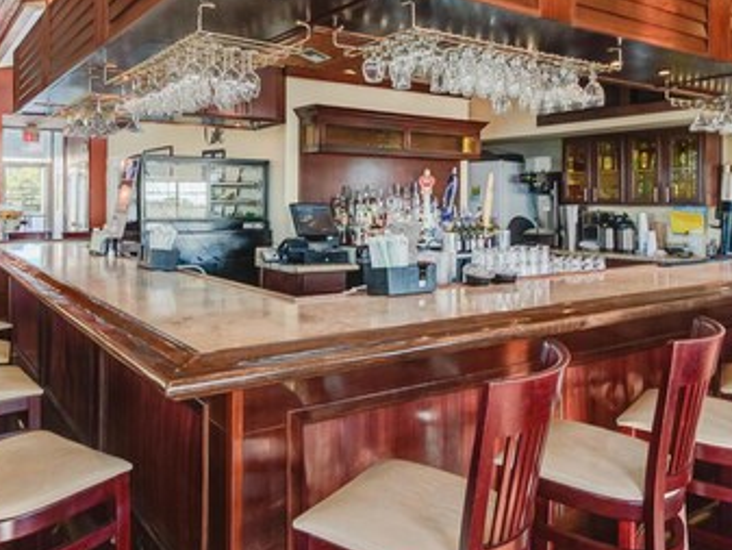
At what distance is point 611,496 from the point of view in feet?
5.91

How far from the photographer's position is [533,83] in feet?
10.4

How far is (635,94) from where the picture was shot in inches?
245

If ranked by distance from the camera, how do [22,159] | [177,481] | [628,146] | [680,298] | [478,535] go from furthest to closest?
[22,159]
[628,146]
[680,298]
[177,481]
[478,535]

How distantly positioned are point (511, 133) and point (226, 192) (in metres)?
3.15

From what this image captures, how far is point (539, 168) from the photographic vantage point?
25.4ft

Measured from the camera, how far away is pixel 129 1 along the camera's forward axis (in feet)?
8.15

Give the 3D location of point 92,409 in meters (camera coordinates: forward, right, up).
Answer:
(2.99, -1.20, -0.58)

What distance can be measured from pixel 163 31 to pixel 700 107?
3499 mm

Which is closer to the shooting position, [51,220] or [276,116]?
[276,116]

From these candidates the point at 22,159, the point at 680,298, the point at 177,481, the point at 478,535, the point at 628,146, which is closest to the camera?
the point at 478,535

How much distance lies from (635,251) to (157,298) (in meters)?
5.24

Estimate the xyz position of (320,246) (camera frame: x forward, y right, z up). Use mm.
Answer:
(4638, -317, 204)

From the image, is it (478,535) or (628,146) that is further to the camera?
(628,146)

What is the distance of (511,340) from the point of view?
208 cm

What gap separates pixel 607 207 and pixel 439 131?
6.07 feet

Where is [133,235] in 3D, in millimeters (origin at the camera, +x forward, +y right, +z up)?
(4153, -1452, 249)

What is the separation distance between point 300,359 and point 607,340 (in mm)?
1464

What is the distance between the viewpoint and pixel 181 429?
6.79ft

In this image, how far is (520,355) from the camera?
230cm

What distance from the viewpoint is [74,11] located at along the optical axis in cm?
327

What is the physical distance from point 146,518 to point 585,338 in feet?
5.42

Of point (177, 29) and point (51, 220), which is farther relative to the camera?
point (51, 220)
